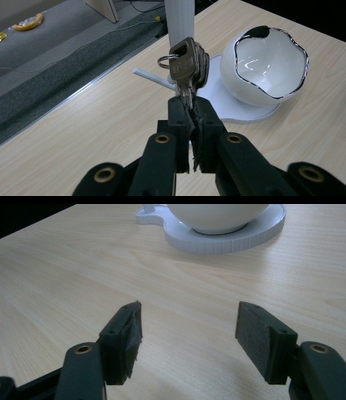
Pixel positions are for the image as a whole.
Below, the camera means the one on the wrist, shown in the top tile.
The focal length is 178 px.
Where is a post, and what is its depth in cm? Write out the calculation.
Location: (180, 20)
Edge pixels: (167, 23), (193, 23)
Span in the image = 193 - 167 = 26 px
Real span ≈ 1.7 cm
Distance = focal length * real span / span in the image = 178 * 1.7 / 26 = 11.6 cm
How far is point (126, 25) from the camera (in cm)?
161.8
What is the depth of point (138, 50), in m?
1.437
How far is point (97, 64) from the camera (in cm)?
138.4
